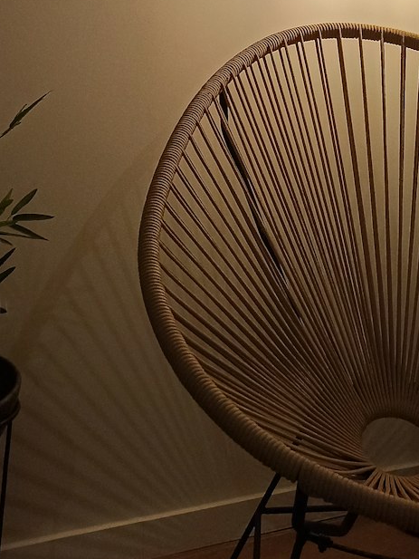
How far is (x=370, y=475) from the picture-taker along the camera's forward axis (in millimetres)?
1236

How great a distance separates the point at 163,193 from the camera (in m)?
1.33

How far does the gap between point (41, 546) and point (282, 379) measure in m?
0.62

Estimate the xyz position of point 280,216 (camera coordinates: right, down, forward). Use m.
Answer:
(0.11, -0.09, 1.57)

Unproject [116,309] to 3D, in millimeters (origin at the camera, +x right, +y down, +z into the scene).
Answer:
(-160, 50, 1830)

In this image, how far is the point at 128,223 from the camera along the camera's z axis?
182 cm

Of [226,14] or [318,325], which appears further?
[226,14]

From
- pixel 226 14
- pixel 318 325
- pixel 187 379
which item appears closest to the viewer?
pixel 187 379

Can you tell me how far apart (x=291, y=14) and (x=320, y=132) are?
1.22ft

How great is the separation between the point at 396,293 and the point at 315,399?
38 cm

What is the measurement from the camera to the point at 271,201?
157 cm

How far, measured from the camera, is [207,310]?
1356 mm

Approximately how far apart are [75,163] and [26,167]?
84 mm

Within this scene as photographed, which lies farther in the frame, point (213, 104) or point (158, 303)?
point (213, 104)

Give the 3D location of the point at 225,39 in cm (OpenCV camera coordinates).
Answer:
(3, -43, 185)

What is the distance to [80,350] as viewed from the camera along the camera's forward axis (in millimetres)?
1810

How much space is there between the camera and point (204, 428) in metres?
1.92

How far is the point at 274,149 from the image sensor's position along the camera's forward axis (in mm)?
1590

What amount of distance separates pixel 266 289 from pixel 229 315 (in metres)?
0.29

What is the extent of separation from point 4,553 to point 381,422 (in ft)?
2.45

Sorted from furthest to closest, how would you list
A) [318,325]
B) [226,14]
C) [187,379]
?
[226,14], [318,325], [187,379]

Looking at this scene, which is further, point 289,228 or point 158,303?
point 289,228

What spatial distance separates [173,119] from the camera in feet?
5.99
